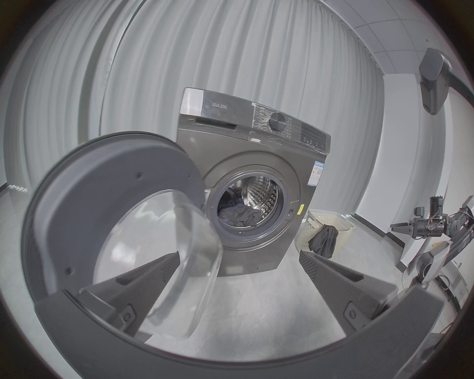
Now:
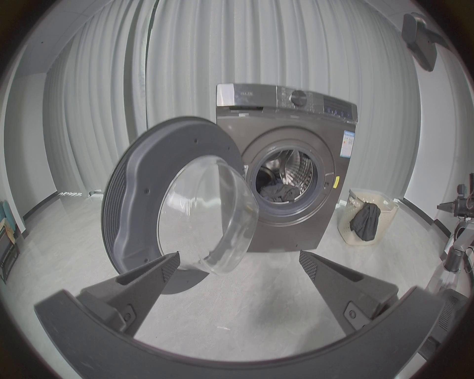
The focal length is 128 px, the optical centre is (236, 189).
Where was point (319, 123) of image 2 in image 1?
[293, 151]
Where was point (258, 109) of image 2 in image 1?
[229, 126]
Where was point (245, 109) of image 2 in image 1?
[214, 124]
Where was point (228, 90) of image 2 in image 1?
[197, 97]
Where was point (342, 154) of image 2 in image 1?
[310, 183]
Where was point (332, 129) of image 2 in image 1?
[304, 159]
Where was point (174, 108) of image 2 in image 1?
[132, 103]
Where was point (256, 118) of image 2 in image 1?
[225, 136]
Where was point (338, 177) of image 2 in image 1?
[303, 204]
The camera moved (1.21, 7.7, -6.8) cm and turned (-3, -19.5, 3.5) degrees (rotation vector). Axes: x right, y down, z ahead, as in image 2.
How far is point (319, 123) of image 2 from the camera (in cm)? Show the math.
In image 1: (293, 151)
Lens distortion: too large to triangulate
Estimated depth ≈ 40.5 cm
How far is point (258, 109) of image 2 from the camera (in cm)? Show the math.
In image 1: (229, 126)
Lens distortion: too large to triangulate
Estimated depth ≈ 40.8 cm
